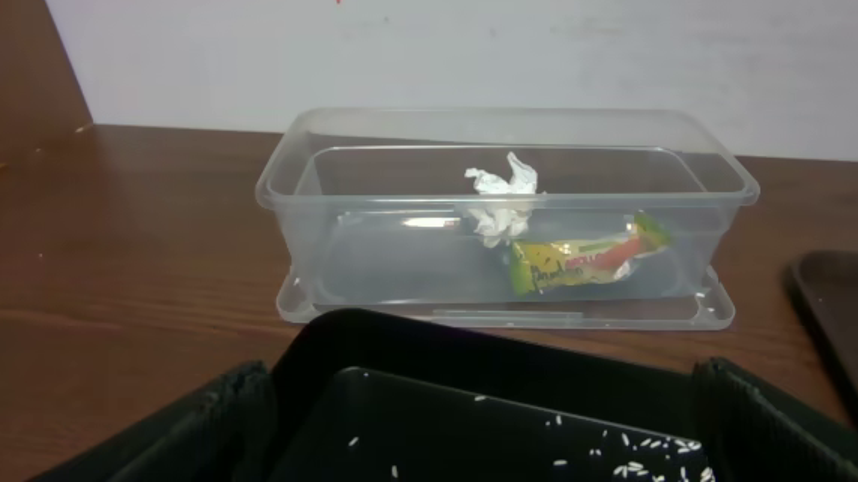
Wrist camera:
Give the straight-line distance between the small white tissue and the tool tip.
[A] 44.8 cm
[B] 31.3 cm
[C] 21.9 cm
C
